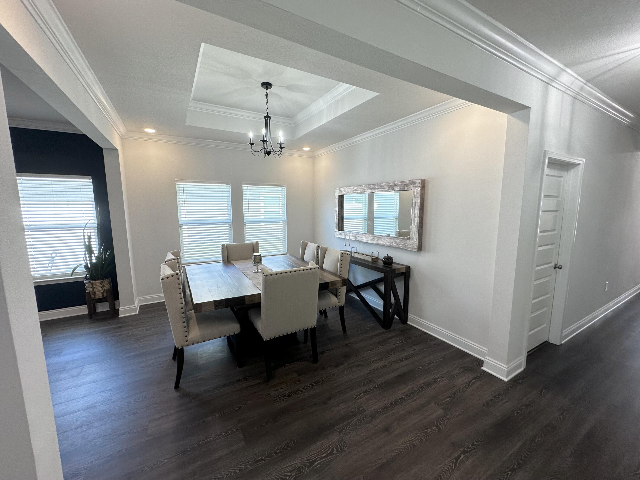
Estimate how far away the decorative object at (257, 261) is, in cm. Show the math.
Edges: (256, 252), (258, 272)
Actual size ≈ 26.3 cm
Size in the image = √((258 − 256)² + (272 − 252)²) = 20 px
Focal length ≈ 260 px
Distance = focal length × actual size / size in the image = 260 × 26.3 / 20 = 341.9 cm
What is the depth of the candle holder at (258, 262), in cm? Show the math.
Edges: (256, 252), (258, 272)
Actual size ≈ 26.2 cm
Size in the image = √((258 − 256)² + (272 − 252)²) = 20 px
Distance = focal length × actual size / size in the image = 260 × 26.2 / 20 = 340.6 cm
